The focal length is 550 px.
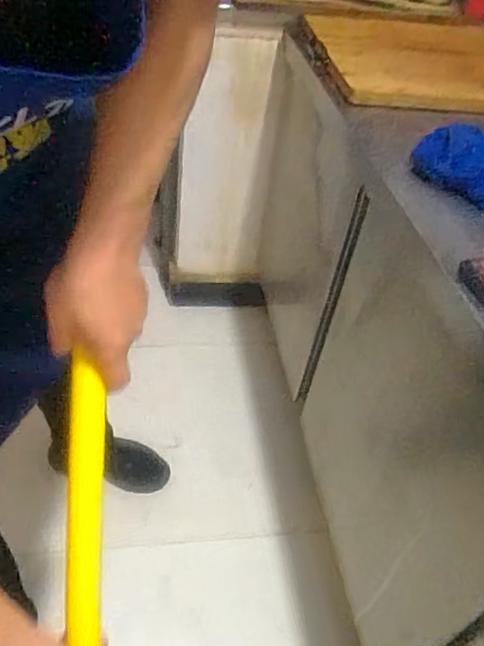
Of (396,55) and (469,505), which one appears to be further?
(396,55)

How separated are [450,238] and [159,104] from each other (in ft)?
1.252

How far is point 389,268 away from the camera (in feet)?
2.571

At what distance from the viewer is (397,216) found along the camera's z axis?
0.770 m

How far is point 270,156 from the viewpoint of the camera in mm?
1466

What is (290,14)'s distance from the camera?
1.247 meters

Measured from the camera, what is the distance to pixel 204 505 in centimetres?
125.2

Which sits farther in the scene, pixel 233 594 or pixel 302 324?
pixel 302 324

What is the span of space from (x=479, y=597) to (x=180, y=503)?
787 mm

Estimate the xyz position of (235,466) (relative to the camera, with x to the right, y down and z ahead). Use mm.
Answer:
(-17, 344, 1306)

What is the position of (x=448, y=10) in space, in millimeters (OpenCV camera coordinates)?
(478, -723, 1347)

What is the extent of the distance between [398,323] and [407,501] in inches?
9.42

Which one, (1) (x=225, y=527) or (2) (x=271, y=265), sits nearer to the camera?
(1) (x=225, y=527)

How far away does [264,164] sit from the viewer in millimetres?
1473

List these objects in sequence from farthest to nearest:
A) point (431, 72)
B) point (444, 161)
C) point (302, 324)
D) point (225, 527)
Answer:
point (302, 324) > point (225, 527) > point (431, 72) > point (444, 161)

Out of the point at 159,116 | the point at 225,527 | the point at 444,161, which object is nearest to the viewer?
the point at 159,116

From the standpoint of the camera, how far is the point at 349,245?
3.109 feet

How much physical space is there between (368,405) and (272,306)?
2.177ft

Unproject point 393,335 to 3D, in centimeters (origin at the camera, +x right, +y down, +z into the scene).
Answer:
(20.6, 1.8, 76.1)

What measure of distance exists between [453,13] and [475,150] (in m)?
0.763

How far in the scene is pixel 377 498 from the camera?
0.814 meters

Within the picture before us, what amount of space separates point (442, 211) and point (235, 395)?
82.5 cm

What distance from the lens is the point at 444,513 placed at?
2.128 ft
